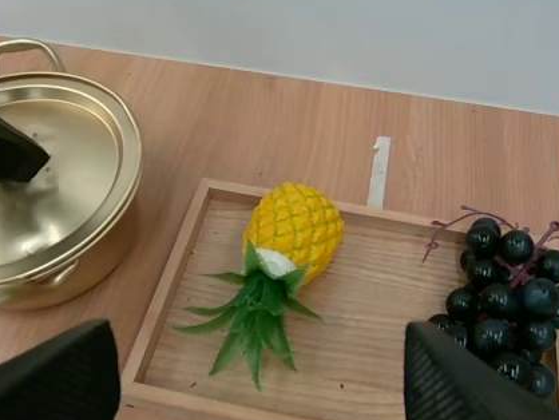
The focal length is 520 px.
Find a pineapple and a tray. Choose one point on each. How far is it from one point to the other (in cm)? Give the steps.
Pineapple: at (293, 236), depth: about 31.1 cm
Tray: at (340, 400), depth: about 31.1 cm
Gap in the image plane: about 10.3 cm
Depth gap = 31.1 - 31.1 = 0.0 cm
Total distance = sqrt(gap in the image plane^2 + depth gap^2) = sqrt(10.3^2 + 0.0^2) = 10.3 cm
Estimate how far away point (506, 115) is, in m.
0.466
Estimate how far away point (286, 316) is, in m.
0.341
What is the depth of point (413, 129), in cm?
45.3
